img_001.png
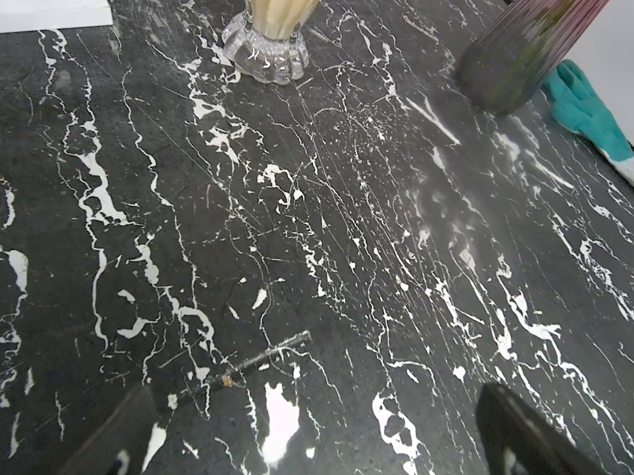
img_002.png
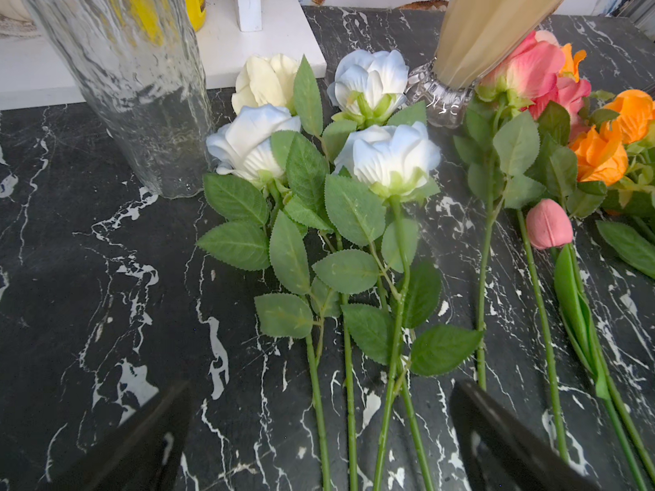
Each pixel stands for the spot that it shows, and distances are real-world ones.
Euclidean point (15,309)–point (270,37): 33 cm
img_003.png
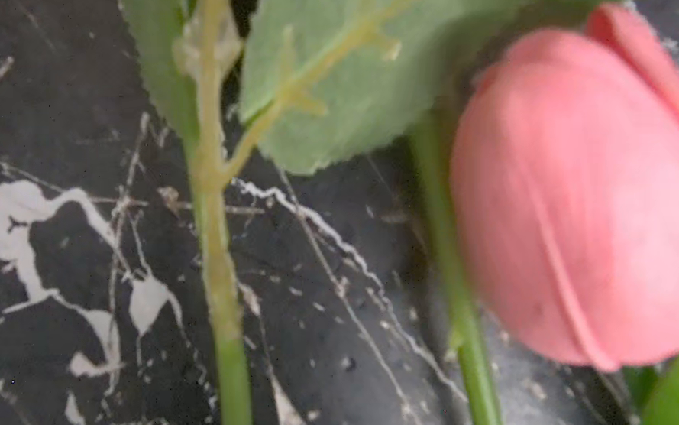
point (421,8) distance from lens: 8 cm
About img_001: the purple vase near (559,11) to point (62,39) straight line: 49 cm
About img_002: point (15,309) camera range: 19 cm
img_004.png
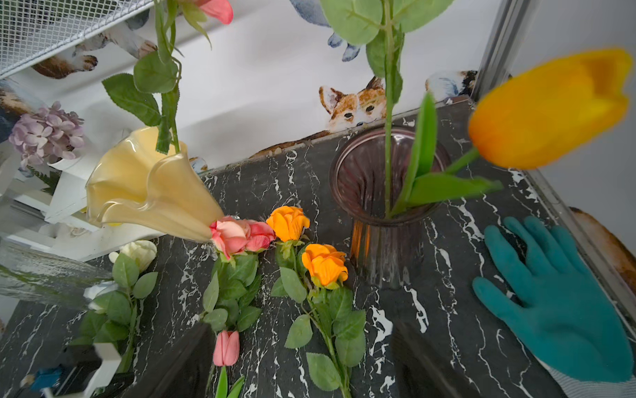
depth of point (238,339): 35 cm
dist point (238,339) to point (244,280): 8 cm
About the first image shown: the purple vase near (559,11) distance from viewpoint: 35 cm
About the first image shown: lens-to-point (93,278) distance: 23 cm
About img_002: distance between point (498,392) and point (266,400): 18 cm
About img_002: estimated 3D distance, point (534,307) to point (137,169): 36 cm
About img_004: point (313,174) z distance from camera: 49 cm
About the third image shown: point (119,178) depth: 9 cm
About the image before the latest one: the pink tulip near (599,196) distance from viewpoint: 7 cm
